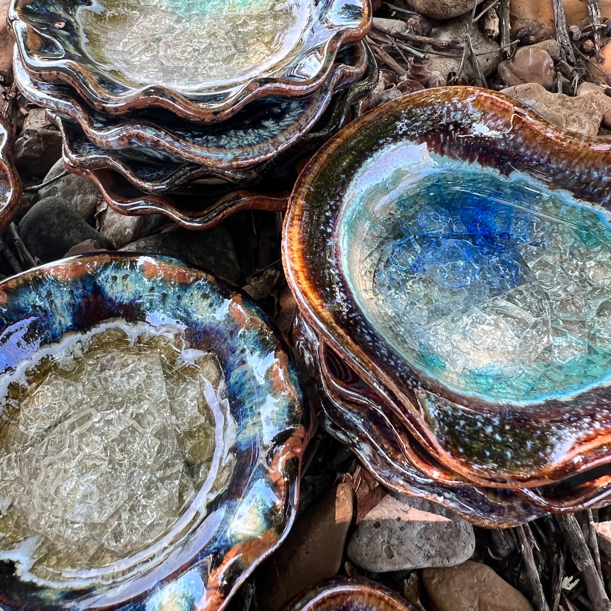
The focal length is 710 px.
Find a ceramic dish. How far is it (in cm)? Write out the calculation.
Pixel: (207, 140)
Edges: (31, 101), (361, 86)
Size in pixels = sqrt((361 - 31)^2 + (101 - 86)^2) = 330 px
Actual size ≈ 10.4 cm
Depth = focal length * actual size / size in pixels = 710 * 10.4 / 330 = 22.4 cm
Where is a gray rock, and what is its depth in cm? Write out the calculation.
Pixel: (410, 537)
Edges: (350, 539), (473, 535)
Size in pixels = sqrt((473 - 350)^2 + (539 - 535)^2) = 123 px
Actual size ≈ 4.4 cm
Depth = focal length * actual size / size in pixels = 710 * 4.4 / 123 = 25.4 cm
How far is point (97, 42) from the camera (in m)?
0.25
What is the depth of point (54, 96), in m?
0.22
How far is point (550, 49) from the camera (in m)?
0.33
